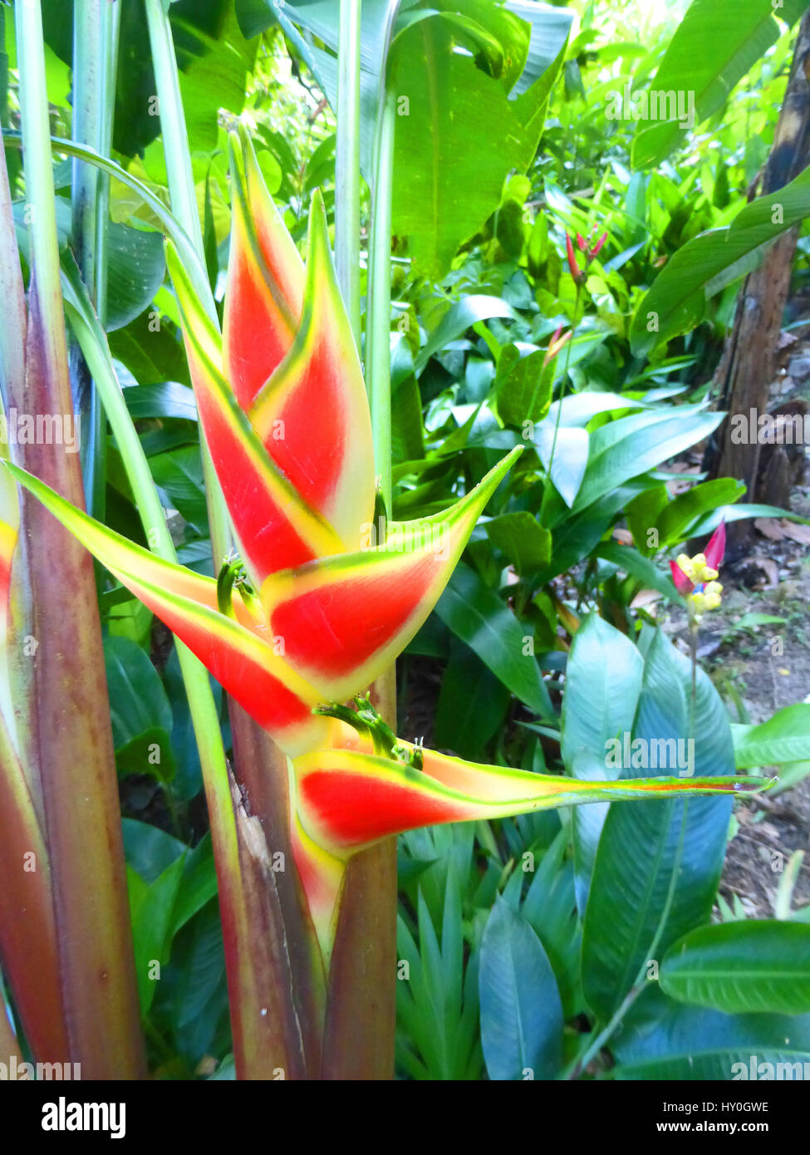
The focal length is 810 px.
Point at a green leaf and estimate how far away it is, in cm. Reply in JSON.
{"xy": [659, 835], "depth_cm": 56.2}
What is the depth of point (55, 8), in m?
0.745
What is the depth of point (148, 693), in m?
0.768
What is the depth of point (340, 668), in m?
0.381
